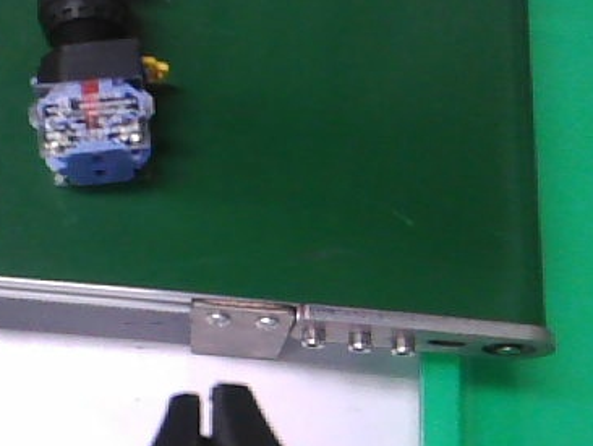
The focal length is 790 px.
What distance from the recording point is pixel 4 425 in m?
0.281

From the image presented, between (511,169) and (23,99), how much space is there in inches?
6.31

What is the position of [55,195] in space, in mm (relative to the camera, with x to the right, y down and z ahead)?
(-76, -9, 243)

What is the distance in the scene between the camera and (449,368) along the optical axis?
11.22 inches

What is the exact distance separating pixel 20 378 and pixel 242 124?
0.127m

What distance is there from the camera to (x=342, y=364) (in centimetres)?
30.5

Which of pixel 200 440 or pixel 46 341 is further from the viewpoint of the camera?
pixel 46 341

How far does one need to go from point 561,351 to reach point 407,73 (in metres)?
0.124

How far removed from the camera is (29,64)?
0.257 m

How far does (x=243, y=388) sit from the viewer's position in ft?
0.365

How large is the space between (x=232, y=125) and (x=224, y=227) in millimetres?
36

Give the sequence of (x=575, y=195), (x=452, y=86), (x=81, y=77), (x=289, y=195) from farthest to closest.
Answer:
(x=575, y=195)
(x=452, y=86)
(x=289, y=195)
(x=81, y=77)

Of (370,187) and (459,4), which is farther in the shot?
(459,4)

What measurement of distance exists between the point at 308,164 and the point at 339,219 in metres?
0.021

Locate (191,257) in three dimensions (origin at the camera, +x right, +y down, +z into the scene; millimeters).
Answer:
(-32, 11, 244)

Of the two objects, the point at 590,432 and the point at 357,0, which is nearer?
the point at 357,0

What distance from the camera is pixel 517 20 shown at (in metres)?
0.288

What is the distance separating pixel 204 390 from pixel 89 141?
0.368ft

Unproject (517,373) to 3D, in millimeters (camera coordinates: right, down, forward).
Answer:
(83, 57, 310)

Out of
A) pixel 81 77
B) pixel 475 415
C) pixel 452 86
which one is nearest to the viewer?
pixel 81 77

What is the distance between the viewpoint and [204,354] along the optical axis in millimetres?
297

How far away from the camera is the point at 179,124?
0.846ft

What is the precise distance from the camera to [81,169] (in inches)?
9.32
